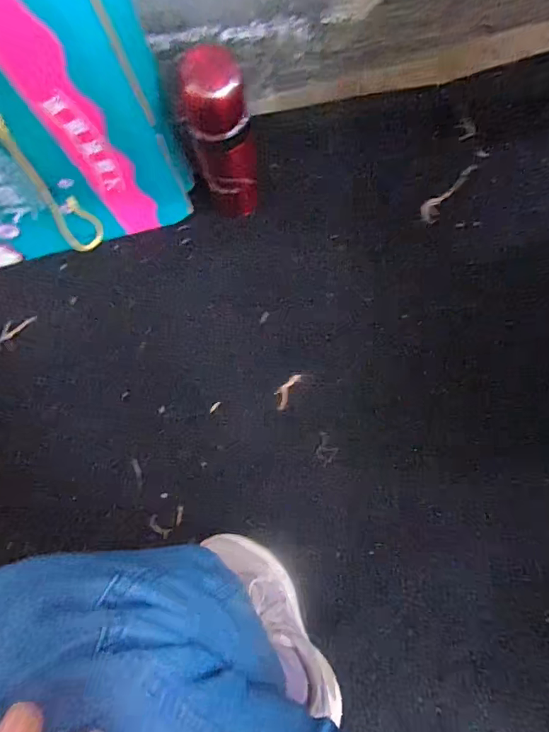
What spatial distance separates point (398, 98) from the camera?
0.597 meters

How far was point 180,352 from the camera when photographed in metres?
0.634

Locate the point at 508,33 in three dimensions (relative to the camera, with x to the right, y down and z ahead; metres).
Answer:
(0.321, -0.455, 0.628)

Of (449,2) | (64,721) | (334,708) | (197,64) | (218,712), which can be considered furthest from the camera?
(449,2)

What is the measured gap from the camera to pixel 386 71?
0.630 metres

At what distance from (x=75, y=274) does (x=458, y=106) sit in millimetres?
566

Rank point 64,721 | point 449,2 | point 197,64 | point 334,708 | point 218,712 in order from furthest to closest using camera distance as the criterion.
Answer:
point 449,2 > point 334,708 > point 197,64 > point 218,712 > point 64,721

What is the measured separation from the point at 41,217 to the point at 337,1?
442 millimetres

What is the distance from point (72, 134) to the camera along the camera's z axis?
0.464 meters

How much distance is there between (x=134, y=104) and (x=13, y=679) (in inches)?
18.68

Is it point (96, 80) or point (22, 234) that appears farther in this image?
point (22, 234)

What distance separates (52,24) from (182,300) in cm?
33.0

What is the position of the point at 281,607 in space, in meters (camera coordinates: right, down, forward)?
(0.008, 0.277, 0.526)

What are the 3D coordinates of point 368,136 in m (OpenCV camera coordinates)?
(0.127, -0.309, 0.616)

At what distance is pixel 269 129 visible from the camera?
1.988 ft

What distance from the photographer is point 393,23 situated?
57.5 centimetres

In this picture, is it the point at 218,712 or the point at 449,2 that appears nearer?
the point at 218,712

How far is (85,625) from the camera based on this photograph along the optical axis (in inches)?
7.73

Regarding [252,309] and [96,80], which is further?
[252,309]

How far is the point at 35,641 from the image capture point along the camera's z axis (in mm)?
189

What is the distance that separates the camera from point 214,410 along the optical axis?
0.624 metres

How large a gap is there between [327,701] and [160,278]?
1.807 ft

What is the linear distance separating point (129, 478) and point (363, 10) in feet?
2.170
